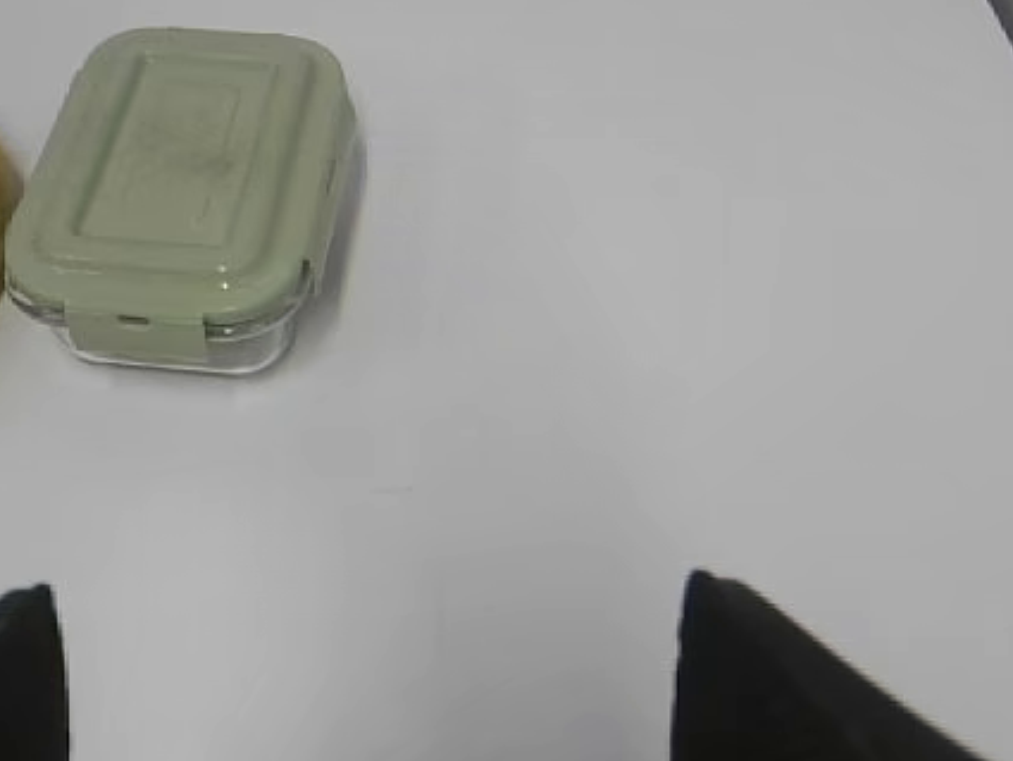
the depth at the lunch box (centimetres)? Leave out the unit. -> 40.2
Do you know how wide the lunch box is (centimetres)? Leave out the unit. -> 10.9
